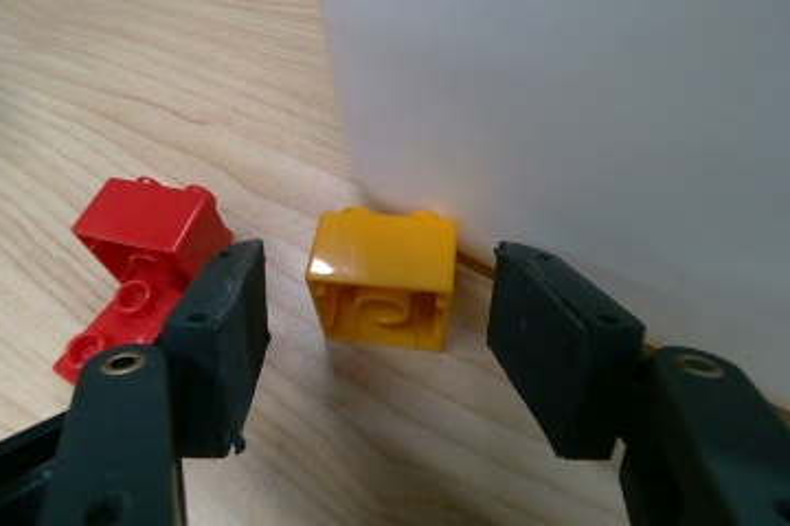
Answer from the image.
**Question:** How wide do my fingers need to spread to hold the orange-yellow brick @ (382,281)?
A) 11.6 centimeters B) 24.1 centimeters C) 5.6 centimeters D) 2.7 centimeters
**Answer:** D) 2.7 centimeters

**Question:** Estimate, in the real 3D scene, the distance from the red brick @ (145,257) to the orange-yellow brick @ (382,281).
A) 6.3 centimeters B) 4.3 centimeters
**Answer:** A) 6.3 centimeters

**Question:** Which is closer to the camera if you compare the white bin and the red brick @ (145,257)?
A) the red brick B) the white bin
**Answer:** B) the white bin

